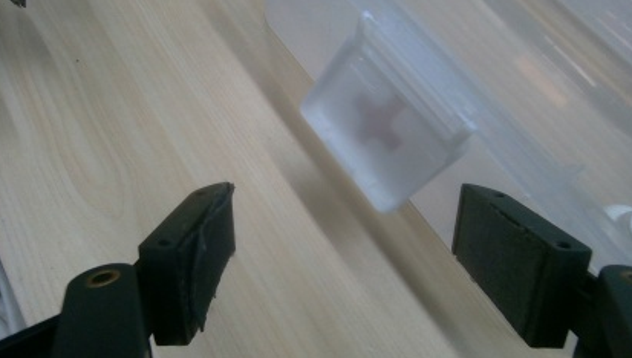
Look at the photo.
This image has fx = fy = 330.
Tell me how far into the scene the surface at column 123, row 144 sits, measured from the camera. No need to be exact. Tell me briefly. I'd estimate 21 cm.
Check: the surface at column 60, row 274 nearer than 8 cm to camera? no
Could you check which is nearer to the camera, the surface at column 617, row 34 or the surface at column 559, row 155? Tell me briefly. It looks like the surface at column 559, row 155 is nearer.
